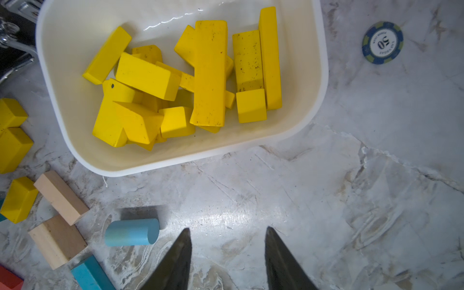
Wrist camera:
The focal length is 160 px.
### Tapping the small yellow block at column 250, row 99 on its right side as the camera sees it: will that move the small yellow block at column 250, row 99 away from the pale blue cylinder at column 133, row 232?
No

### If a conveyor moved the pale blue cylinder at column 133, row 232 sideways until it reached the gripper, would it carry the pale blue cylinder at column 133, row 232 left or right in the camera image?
Right

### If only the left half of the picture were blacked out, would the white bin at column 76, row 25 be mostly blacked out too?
Yes

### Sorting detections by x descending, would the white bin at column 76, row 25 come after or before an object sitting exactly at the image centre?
After

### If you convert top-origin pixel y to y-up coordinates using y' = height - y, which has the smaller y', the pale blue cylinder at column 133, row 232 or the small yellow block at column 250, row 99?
The pale blue cylinder

